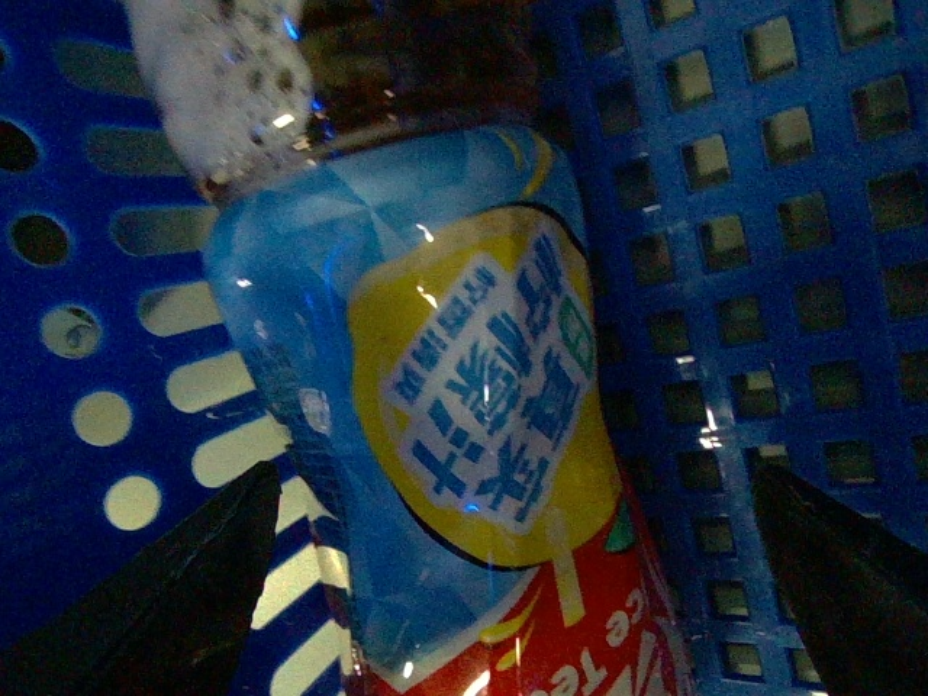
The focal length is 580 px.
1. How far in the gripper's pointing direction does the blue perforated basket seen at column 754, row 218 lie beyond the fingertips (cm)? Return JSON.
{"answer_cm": 3.2}
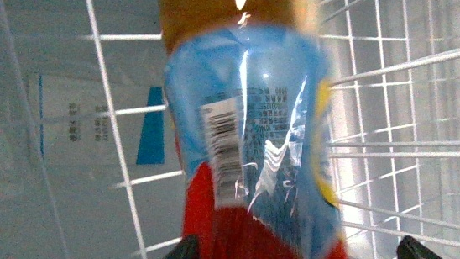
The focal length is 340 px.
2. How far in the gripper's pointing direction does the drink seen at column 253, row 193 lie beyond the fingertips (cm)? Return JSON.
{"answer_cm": 0.6}
